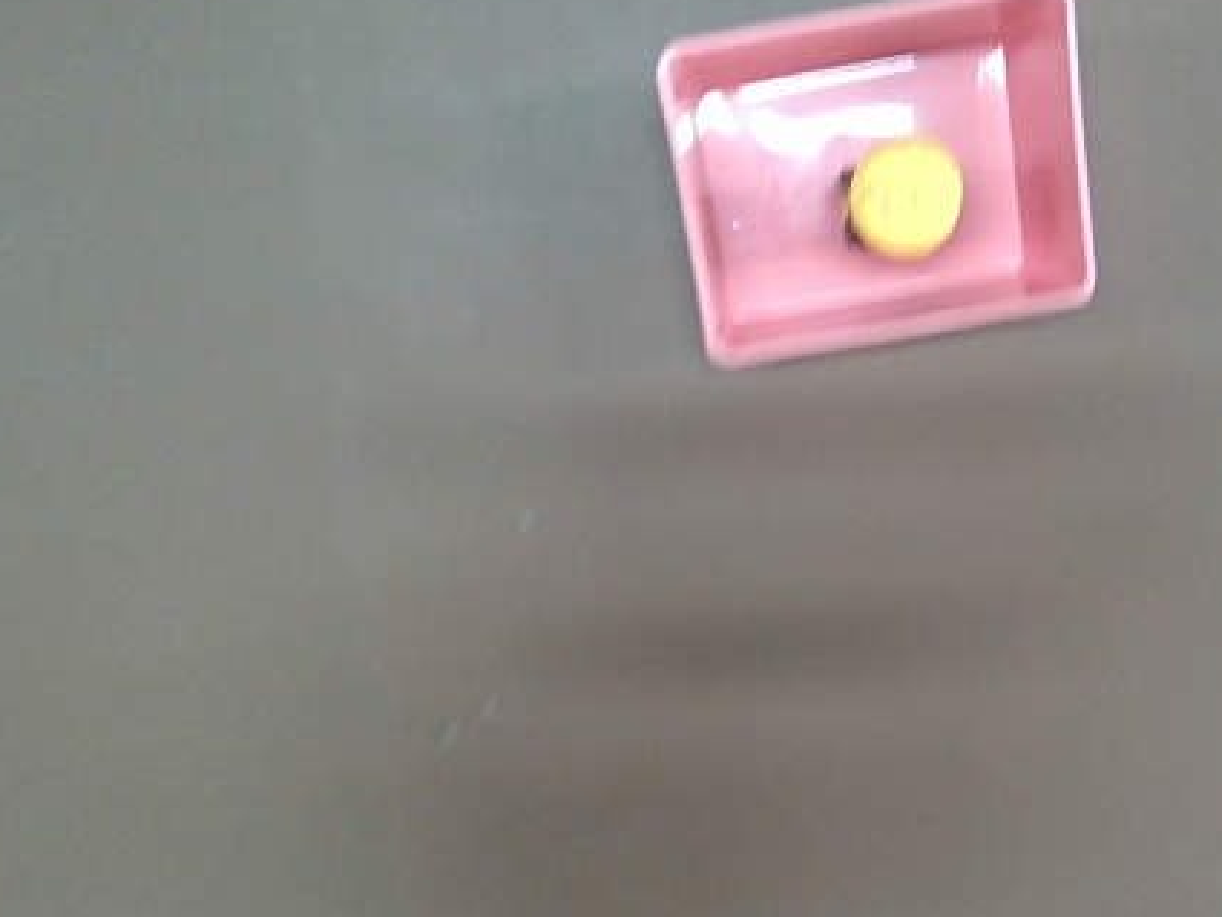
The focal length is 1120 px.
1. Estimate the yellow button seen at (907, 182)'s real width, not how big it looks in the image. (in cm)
4.0 cm, roughly.
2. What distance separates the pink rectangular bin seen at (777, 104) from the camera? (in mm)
It's about 448 mm away.
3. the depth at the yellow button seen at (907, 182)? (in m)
Roughly 0.384 m.
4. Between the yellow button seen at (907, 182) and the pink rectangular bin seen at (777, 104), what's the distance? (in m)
approx 0.095 m
